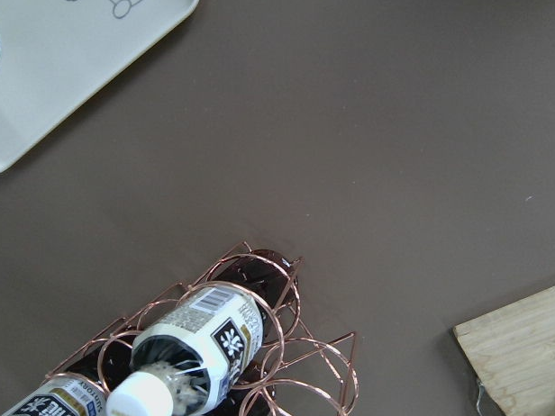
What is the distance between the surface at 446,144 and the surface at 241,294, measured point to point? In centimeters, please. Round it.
Best guess: 21 centimeters.
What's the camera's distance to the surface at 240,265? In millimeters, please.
Around 370 millimeters.
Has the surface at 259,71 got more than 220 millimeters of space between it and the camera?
yes
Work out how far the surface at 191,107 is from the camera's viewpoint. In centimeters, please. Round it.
37 centimeters from the camera.
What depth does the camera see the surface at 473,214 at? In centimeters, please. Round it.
37 centimeters, roughly.
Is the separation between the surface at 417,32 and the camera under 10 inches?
no
